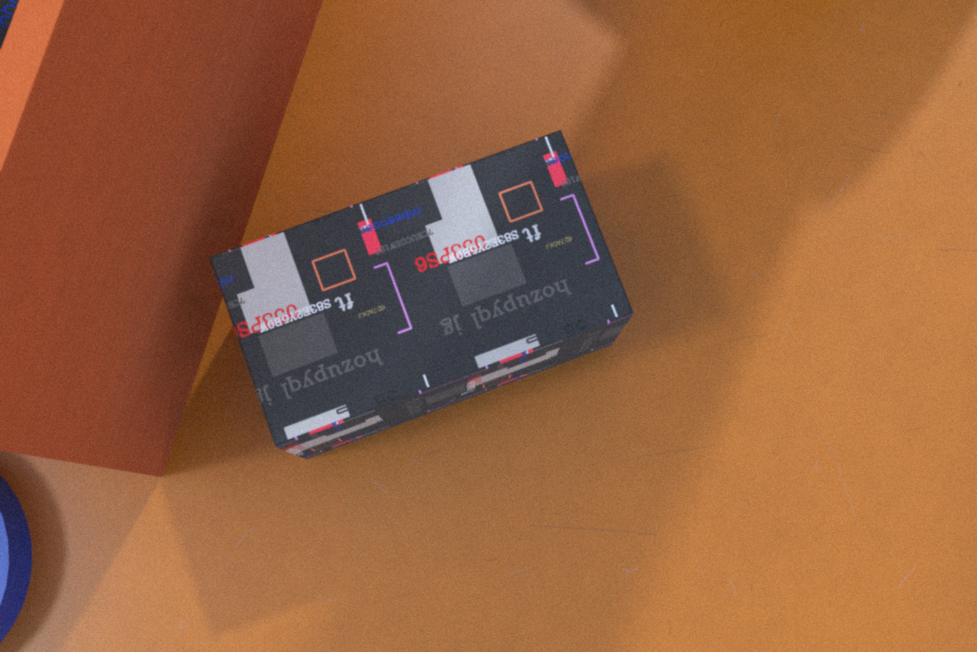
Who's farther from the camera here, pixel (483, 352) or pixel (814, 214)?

pixel (814, 214)

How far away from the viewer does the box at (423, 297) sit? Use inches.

approx. 16.6 inches

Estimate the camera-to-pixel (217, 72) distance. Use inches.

approx. 16.0 inches

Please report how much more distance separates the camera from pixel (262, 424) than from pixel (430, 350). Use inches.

approx. 2.8 inches

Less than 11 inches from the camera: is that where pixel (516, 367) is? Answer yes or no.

no

